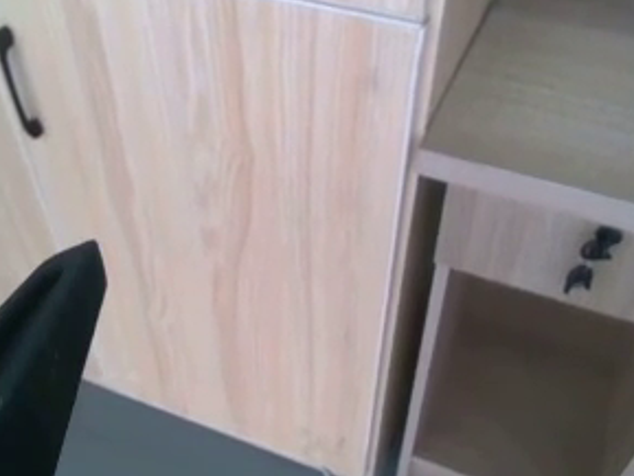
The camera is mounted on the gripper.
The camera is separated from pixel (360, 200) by 25.5 inches.
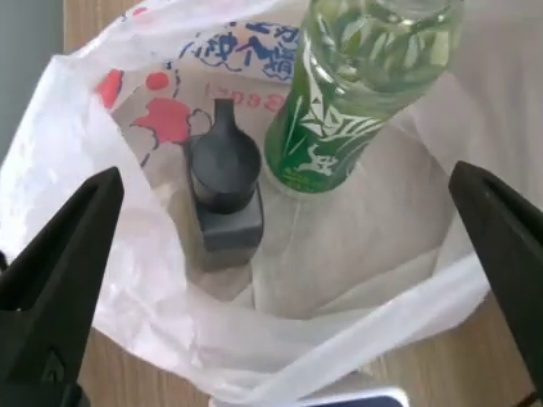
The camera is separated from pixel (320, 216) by 12.8 inches.
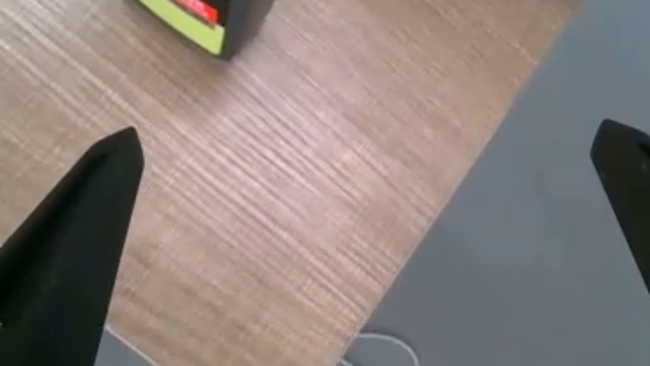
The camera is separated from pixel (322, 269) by 10.8 inches.
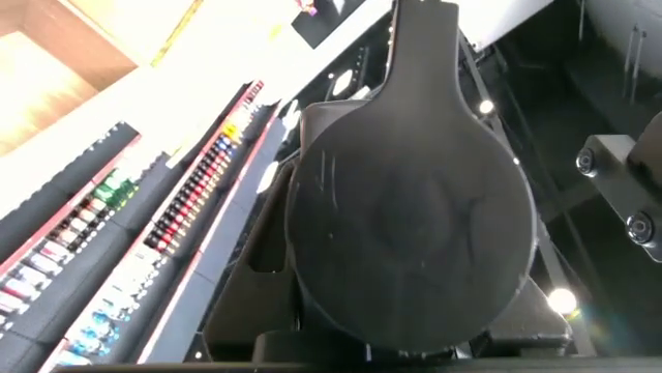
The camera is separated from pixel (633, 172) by 7.9 inches.
